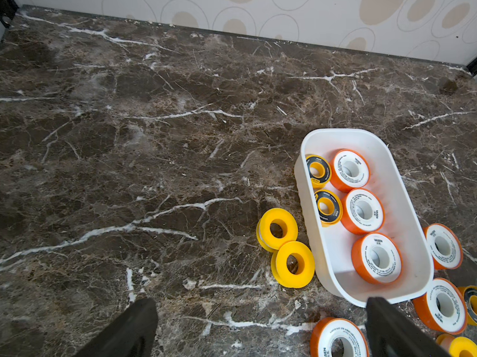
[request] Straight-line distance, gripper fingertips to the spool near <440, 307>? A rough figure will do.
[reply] Looks like 41 cm.
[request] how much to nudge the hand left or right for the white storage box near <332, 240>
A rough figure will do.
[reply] Something like 12 cm right.
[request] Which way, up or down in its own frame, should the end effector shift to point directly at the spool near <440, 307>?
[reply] Move the gripper down.
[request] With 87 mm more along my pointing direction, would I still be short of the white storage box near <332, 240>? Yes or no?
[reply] yes
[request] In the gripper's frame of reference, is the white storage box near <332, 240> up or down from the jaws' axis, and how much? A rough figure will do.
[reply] Go 15 cm down.
